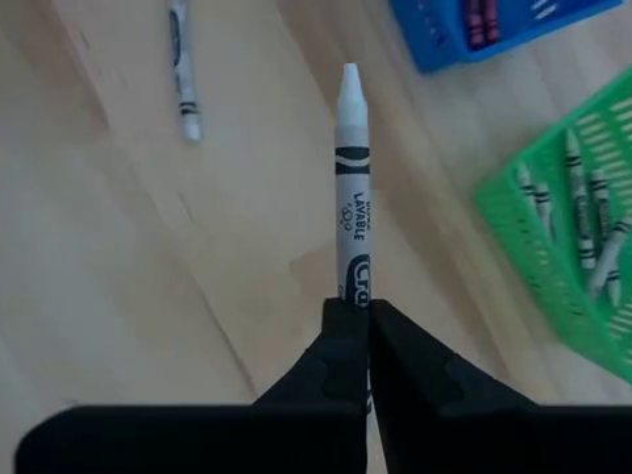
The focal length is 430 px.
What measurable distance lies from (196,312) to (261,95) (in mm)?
124

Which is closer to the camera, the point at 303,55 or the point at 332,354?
the point at 332,354

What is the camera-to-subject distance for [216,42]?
9.26 inches

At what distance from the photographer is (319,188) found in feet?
0.804

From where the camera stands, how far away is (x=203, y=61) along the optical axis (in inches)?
9.20

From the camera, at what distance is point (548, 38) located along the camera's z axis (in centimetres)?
28.2

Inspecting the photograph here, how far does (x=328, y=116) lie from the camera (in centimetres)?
24.8

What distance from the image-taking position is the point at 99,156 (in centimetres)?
22.1

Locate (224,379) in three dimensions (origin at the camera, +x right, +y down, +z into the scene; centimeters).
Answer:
(-4.9, 7.7, 23.1)

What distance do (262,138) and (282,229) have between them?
0.051 m

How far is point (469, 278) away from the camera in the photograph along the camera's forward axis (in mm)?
264

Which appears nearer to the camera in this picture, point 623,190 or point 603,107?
point 603,107

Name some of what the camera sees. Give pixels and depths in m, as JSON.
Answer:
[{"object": "white crayon", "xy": [352, 184], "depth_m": 0.100}, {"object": "blue basket", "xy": [503, 24], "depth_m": 0.270}]

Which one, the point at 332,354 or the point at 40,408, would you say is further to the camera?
the point at 40,408

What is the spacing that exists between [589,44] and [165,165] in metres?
0.291

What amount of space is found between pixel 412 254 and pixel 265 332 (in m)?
0.097

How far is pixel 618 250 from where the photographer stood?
27.0 cm

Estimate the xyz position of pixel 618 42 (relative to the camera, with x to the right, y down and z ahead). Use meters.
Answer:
(0.213, -0.137, 0.295)
